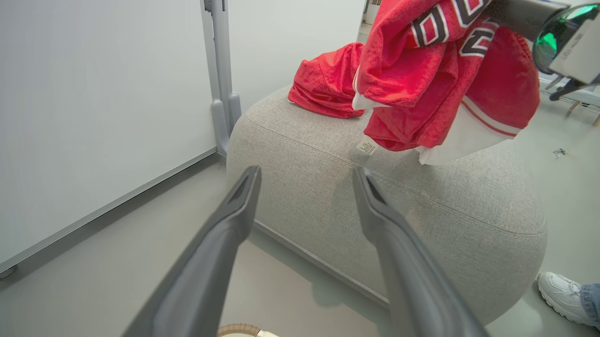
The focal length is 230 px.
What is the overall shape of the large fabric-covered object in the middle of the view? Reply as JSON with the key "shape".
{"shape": "rounded, like a wide oval"}
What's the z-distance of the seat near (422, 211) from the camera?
311 mm
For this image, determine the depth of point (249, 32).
686 mm
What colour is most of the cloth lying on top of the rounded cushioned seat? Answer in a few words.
Bright red
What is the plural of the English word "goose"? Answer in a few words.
Geese
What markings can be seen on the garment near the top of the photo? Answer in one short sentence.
It has large white characters with dark outlines on it.
